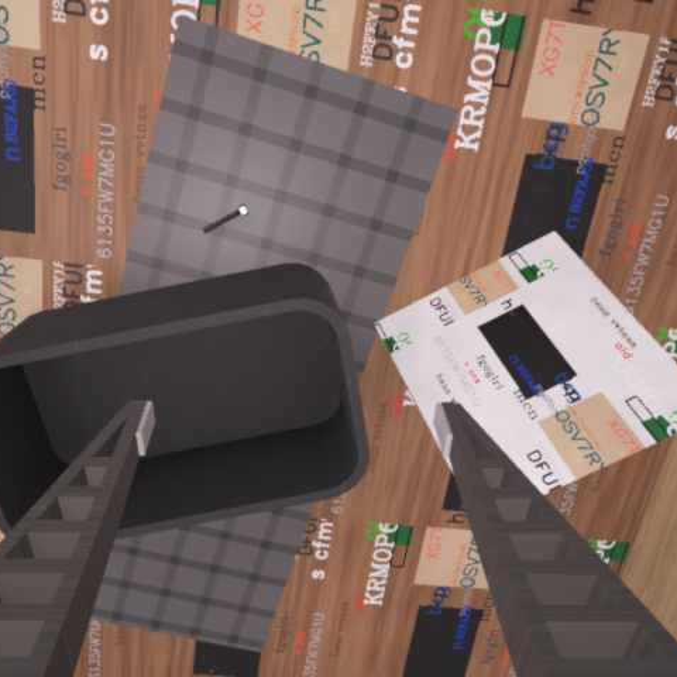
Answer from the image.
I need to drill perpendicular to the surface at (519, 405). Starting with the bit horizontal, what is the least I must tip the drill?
33°
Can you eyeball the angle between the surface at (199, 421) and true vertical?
90°
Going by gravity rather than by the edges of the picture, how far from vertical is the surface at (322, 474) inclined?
0°
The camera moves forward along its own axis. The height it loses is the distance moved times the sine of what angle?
70°
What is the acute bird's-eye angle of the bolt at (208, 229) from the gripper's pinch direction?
28°
